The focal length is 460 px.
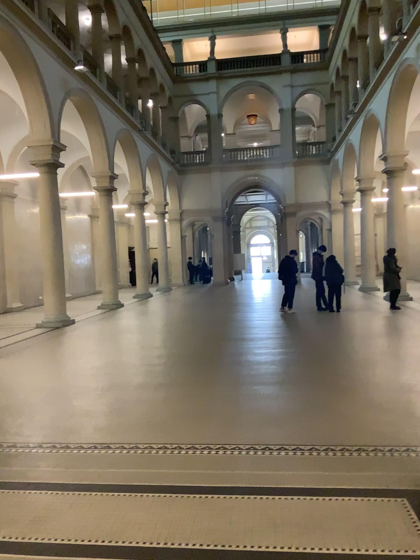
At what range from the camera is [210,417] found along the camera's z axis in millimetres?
4477

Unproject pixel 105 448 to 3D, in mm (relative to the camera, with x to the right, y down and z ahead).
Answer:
(-869, 1458, 3873)

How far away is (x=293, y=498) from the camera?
2998 millimetres

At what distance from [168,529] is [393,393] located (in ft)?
9.80

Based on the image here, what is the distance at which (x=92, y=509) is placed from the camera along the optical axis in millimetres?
2955

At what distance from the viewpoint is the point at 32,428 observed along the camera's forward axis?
4.28 metres

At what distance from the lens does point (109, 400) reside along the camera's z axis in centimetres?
496

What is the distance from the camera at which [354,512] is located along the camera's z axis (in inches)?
111

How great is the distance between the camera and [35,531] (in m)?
2.72

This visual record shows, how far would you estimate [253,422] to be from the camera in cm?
433

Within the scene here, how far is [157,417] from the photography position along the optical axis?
451 cm

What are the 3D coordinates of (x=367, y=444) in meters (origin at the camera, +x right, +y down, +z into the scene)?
(1.27, 1.37, 3.72)

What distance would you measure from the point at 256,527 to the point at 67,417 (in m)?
2.47

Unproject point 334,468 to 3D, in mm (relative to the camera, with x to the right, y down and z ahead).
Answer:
(915, 1415, 3377)
